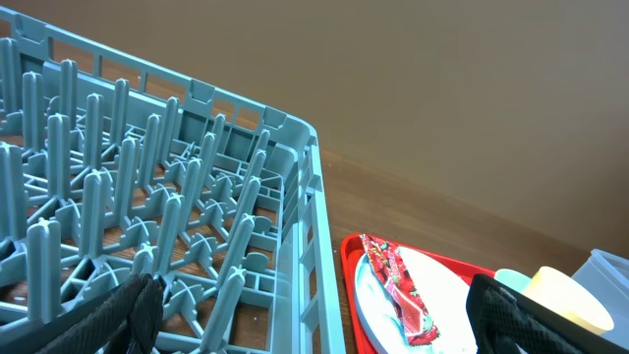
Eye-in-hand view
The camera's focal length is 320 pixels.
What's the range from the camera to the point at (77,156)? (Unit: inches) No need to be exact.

~13 in

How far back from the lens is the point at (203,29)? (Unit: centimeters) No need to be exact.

~53 cm

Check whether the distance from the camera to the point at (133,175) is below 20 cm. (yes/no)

No

